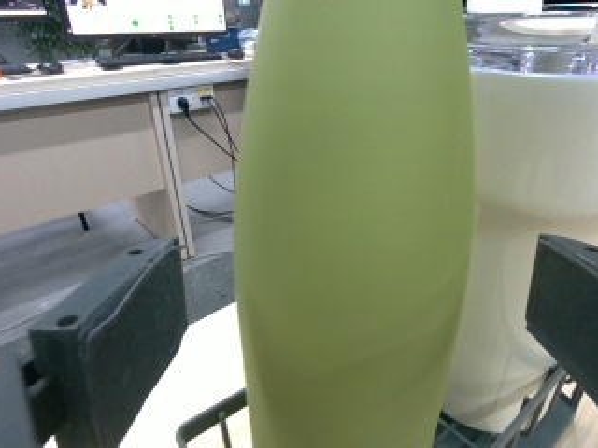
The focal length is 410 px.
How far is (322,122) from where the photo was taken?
3.12 inches

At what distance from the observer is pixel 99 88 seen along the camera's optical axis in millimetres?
1255

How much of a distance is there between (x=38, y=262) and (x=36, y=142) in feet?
2.35

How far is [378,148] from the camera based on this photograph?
79 mm

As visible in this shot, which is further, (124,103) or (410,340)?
(124,103)

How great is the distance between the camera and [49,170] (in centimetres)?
129.5

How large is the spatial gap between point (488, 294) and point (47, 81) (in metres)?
1.41

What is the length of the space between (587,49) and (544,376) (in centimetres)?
15.5

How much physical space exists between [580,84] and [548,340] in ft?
0.27

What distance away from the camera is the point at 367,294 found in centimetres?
8.8

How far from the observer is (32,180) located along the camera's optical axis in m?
1.28

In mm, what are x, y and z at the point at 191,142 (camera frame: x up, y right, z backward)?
(301, -394, -1529)

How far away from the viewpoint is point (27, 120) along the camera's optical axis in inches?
47.59

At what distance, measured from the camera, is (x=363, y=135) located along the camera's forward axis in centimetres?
7.8

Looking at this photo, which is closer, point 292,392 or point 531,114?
point 292,392

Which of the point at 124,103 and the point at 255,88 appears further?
the point at 124,103

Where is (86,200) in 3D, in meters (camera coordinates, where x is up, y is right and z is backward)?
(0.078, -0.707, -1.401)
